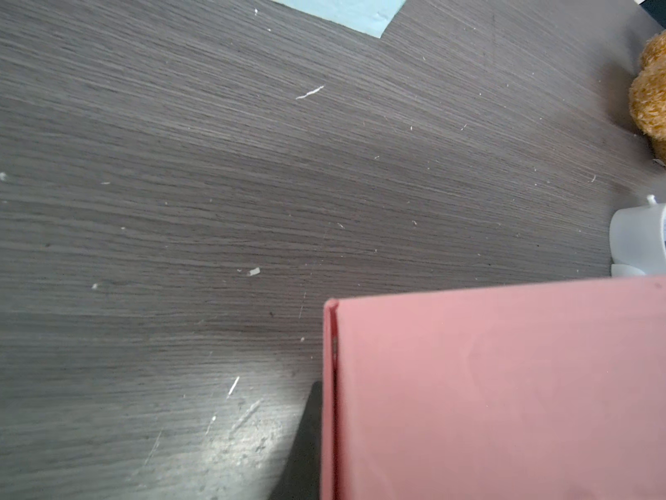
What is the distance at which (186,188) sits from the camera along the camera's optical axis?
0.495 feet

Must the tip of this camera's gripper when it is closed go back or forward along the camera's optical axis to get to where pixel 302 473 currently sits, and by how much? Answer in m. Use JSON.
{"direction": "back", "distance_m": 0.035}

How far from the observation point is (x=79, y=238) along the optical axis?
0.132 meters

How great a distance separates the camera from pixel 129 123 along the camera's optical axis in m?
0.143

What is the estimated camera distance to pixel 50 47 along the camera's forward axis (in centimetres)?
13.2

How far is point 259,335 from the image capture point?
160mm

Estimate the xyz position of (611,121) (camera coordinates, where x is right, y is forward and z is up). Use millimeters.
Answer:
(354, 345, 152)

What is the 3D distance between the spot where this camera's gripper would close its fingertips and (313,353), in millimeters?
76

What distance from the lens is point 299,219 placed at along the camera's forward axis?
0.175 meters

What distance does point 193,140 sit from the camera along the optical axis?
0.154 m

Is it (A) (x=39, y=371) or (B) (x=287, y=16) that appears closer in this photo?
(A) (x=39, y=371)

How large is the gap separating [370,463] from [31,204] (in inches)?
6.67

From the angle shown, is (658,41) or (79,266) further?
(658,41)

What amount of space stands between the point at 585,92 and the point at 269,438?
1.534 feet

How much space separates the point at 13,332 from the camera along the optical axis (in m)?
0.121

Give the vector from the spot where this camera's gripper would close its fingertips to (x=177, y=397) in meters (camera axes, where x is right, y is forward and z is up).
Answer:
(-0.078, 0.047, -0.021)

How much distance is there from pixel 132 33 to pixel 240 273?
0.133 metres

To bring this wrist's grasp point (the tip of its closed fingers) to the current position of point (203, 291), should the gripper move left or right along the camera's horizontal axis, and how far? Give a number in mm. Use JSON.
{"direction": "left", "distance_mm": 69}

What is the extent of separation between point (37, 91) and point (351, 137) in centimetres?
16.5

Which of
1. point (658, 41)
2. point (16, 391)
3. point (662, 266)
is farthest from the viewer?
point (658, 41)

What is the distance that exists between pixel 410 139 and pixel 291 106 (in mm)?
95

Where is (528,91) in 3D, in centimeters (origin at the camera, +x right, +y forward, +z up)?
(20.1, 28.0, 15.3)

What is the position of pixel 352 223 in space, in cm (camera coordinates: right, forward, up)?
(1.3, 18.9, 1.7)

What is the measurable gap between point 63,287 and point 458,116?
28.5 cm

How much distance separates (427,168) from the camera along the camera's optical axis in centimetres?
21.9

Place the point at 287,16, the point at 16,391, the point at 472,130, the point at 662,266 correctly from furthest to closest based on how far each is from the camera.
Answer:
the point at 662,266, the point at 472,130, the point at 287,16, the point at 16,391

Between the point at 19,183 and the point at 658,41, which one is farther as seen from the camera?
the point at 658,41
